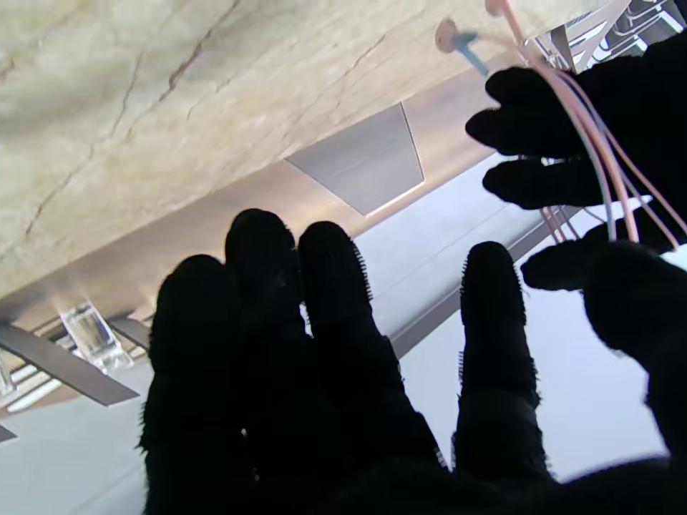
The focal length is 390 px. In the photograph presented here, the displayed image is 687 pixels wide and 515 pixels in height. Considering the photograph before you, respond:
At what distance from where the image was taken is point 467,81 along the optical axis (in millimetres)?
667

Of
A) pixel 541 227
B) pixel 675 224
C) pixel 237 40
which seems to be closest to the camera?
pixel 675 224

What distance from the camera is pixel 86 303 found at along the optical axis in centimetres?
46.4

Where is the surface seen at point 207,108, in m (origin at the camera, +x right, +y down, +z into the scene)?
(-0.104, -0.115, 0.314)

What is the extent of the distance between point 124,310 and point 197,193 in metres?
0.16

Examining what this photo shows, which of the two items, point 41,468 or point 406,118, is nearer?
point 41,468

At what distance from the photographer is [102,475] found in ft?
1.41

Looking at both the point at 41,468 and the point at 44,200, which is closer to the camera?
the point at 44,200

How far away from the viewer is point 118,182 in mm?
345

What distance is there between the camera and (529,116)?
6.71 inches

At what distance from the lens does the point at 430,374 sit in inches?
20.93

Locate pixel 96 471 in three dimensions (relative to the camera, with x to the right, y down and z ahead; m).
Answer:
(-0.252, 0.221, 0.430)

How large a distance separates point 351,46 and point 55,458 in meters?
0.50

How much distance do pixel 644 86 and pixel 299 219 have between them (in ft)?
1.39

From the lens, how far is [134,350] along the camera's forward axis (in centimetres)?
46.0

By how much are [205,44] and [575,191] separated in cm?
23.1

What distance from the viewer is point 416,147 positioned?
0.61 meters

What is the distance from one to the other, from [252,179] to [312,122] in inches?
4.24

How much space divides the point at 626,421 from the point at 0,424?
81.9 cm

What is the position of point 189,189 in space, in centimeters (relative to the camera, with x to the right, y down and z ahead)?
(-16.0, -7.2, 43.2)

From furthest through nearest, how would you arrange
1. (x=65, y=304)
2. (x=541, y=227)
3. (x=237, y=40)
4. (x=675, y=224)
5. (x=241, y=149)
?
(x=541, y=227)
(x=65, y=304)
(x=241, y=149)
(x=237, y=40)
(x=675, y=224)

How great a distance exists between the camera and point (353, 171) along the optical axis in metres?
0.57

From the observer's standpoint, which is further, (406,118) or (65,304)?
(406,118)
